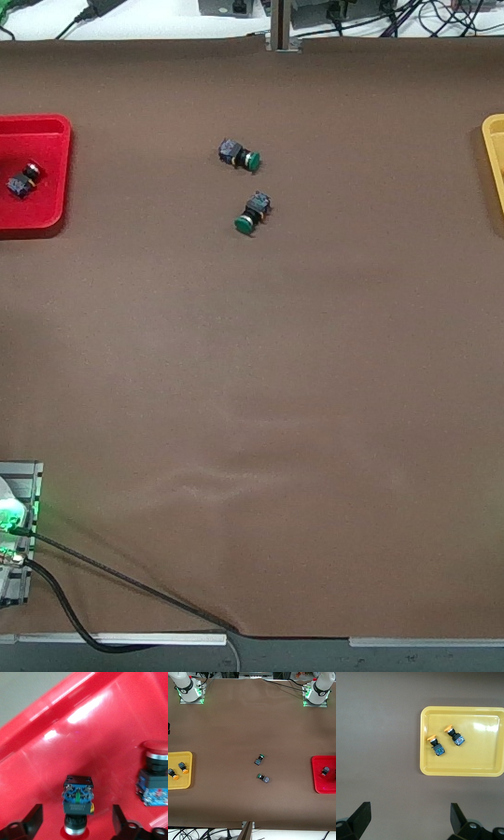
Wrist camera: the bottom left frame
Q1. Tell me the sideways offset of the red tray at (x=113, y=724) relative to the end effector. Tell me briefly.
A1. For the red tray at (x=113, y=724): 1.7 inches right.

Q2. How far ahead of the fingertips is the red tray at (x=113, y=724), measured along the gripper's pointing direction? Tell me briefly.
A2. It's 0.6 inches.

